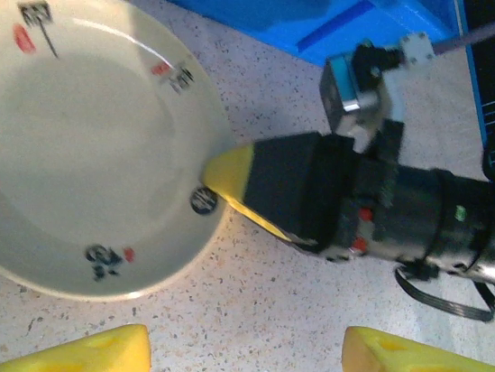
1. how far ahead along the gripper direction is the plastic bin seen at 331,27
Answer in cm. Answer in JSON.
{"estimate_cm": 22.4}
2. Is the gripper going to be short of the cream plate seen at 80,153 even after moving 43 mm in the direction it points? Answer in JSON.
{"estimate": true}
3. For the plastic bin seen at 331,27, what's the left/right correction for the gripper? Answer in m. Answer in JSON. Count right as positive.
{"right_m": 0.061}
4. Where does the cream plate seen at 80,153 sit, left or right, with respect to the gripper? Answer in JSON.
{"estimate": "left"}
